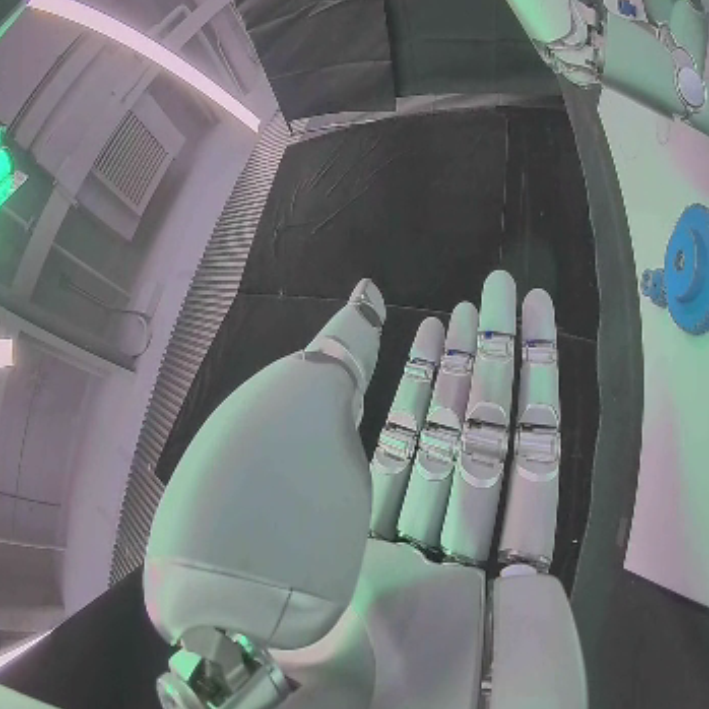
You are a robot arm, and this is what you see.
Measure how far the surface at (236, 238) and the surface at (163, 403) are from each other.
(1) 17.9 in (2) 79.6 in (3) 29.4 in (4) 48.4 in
(3) 29.4 in
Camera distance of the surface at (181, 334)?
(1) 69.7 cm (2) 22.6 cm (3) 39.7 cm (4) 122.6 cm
(4) 122.6 cm
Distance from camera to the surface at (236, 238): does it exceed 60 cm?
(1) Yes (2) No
(1) Yes
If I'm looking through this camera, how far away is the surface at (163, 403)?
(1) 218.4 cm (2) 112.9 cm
(2) 112.9 cm
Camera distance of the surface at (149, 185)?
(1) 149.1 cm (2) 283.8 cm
(1) 149.1 cm
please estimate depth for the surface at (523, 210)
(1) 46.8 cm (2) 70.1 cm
(2) 70.1 cm
